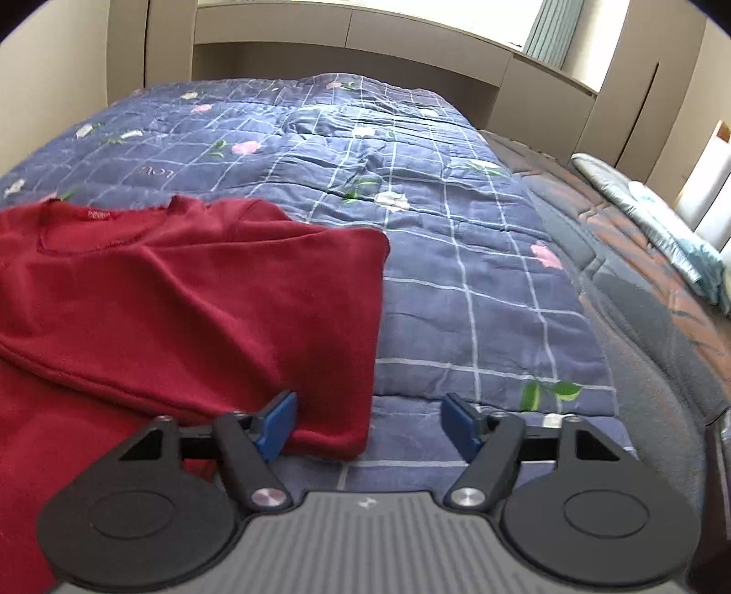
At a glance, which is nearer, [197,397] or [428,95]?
[197,397]

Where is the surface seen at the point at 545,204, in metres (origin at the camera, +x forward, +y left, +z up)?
(0.560, -0.338, 0.216)

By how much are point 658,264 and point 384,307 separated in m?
0.75

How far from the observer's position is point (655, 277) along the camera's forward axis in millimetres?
501

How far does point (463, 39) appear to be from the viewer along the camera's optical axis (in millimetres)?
1007

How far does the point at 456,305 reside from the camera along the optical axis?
24.4cm

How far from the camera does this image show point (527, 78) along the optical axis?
1.09m

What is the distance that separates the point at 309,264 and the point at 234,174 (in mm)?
231

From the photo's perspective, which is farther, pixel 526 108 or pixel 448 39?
pixel 526 108

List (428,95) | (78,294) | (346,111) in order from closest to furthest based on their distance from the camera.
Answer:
(78,294)
(346,111)
(428,95)

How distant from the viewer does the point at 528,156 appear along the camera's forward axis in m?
0.82

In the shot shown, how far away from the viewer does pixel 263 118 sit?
0.53 metres

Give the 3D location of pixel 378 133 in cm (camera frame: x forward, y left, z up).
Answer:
(50.6, -1.6, 30.8)

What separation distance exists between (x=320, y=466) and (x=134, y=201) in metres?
0.34

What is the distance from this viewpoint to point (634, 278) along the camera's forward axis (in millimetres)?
454

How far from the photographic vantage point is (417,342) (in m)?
0.21

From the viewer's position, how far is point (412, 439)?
0.17m

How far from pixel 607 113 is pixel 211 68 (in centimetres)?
196.2

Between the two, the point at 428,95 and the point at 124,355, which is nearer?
the point at 124,355

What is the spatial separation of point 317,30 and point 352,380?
4.906 feet

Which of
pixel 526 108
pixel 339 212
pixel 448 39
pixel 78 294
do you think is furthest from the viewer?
pixel 526 108

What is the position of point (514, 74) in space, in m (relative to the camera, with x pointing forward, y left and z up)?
(1.085, -0.630, 1.054)

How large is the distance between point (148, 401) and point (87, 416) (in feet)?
0.15
